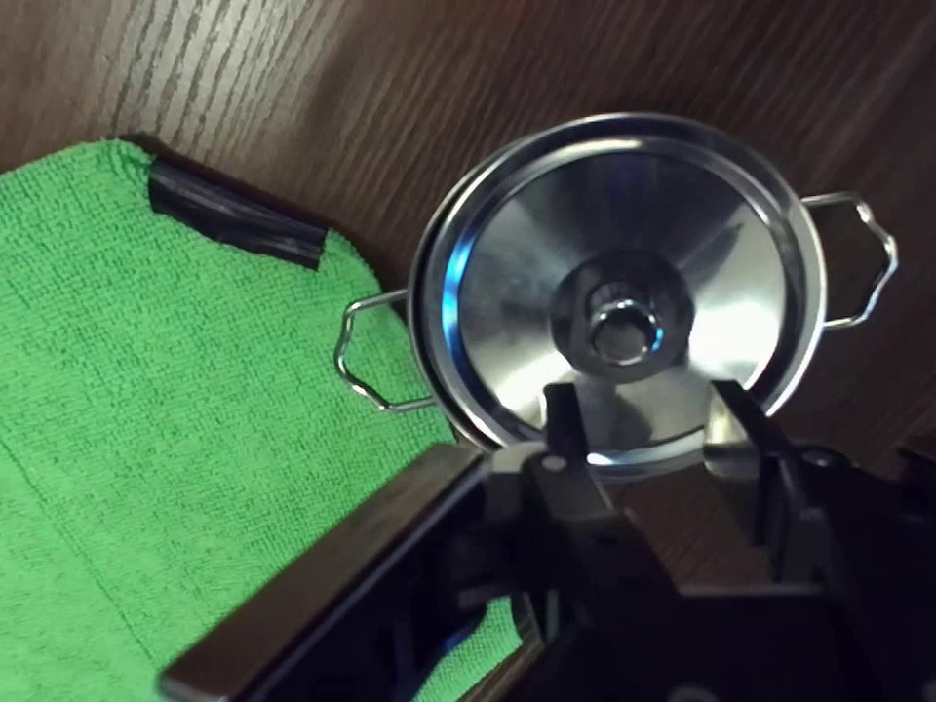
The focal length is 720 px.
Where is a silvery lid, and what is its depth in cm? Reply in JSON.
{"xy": [518, 292], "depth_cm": 17.9}
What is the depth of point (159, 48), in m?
0.19
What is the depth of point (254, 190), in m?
0.20
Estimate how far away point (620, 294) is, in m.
0.17
